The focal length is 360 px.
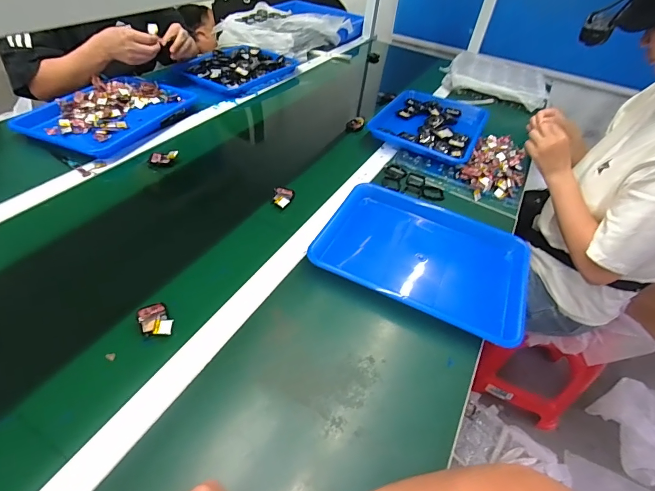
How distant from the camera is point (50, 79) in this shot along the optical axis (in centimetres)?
88.1

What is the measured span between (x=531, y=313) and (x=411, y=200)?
1.473ft

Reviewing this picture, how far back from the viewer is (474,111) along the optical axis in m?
0.997

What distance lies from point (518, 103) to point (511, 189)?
19.90 inches

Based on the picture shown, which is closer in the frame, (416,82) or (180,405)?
(180,405)

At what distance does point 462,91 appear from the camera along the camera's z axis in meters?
1.155

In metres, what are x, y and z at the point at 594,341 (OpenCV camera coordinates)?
(0.669, 0.240, 0.911)

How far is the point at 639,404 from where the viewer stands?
1.164m

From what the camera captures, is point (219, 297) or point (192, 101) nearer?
point (219, 297)

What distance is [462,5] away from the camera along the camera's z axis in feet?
4.712

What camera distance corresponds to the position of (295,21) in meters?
1.176

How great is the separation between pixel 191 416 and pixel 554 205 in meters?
0.788

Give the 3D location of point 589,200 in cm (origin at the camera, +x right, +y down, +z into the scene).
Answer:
(54.5, -9.4, 75.6)

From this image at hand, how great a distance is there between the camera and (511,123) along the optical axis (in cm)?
110.8

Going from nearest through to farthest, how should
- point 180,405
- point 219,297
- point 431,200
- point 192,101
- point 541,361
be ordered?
point 180,405
point 219,297
point 431,200
point 192,101
point 541,361

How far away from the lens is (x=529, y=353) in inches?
53.41

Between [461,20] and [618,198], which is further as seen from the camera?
[461,20]

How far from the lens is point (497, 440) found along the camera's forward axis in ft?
2.940

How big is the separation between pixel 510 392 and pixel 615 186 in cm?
70.5

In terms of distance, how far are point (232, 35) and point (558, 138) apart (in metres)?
1.031

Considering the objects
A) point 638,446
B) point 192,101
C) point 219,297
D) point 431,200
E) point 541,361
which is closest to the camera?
point 219,297

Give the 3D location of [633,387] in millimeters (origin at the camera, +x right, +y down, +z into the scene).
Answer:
(1008, 467, 1196)

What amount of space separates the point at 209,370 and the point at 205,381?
1.4 cm
